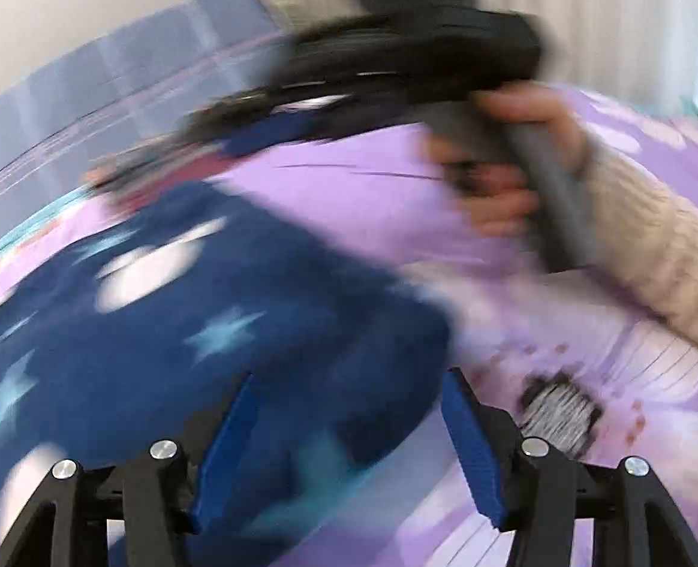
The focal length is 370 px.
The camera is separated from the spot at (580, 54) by 28.9 inches.
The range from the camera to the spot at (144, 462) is 2.5 inches.
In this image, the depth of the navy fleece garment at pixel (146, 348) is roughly 6.4 inches.
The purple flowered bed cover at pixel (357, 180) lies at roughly 12.2 inches from the camera.
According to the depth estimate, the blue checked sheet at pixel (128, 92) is 32.1 inches from the camera.
